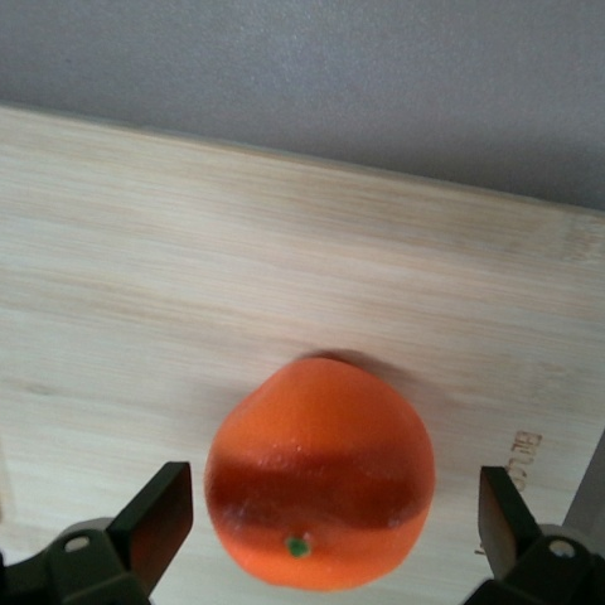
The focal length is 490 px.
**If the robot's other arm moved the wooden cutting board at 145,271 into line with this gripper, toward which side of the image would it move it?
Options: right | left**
right

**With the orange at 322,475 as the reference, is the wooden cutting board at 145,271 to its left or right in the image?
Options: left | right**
left

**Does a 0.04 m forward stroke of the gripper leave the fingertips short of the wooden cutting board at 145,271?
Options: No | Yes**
No

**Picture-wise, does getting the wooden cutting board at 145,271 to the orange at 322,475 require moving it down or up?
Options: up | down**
down

